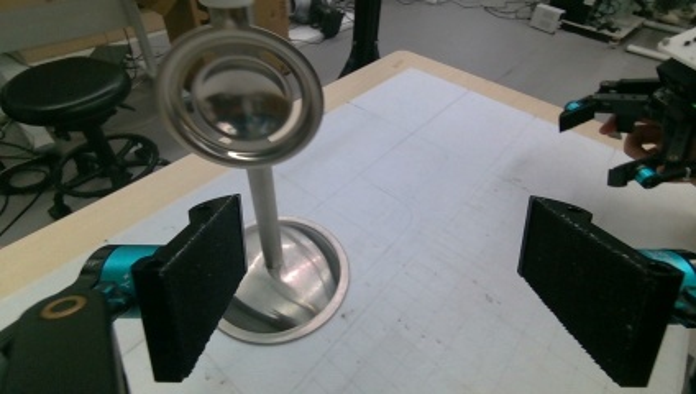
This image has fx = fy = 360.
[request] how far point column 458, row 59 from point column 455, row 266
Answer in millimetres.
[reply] 2306 millimetres
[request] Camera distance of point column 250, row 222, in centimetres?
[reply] 40.2 centimetres
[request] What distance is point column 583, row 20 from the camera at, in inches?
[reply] 107.0 inches
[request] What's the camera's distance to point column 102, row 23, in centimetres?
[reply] 160.9 centimetres
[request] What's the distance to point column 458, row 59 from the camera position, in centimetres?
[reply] 236.8 centimetres
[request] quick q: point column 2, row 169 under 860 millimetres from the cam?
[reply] no
